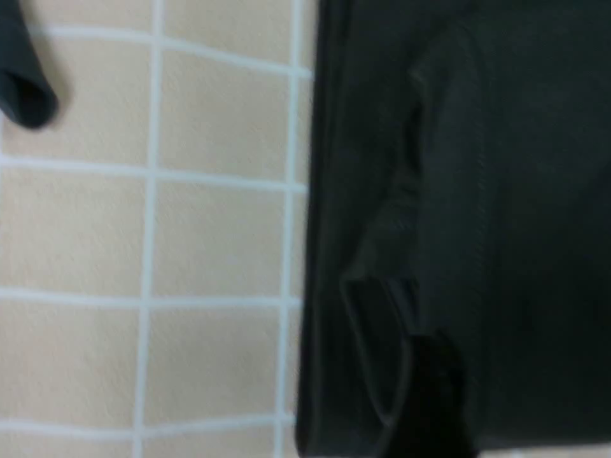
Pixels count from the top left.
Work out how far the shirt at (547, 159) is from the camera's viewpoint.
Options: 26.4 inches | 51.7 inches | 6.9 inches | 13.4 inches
6.9 inches
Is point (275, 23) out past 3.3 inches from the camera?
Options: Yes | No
Yes
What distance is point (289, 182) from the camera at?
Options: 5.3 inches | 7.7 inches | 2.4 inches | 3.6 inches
7.7 inches
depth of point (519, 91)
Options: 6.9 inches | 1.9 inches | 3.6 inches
6.9 inches
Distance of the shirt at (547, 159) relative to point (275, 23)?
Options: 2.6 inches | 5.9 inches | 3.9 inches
3.9 inches
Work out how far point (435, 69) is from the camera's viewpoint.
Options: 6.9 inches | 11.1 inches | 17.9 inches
6.9 inches
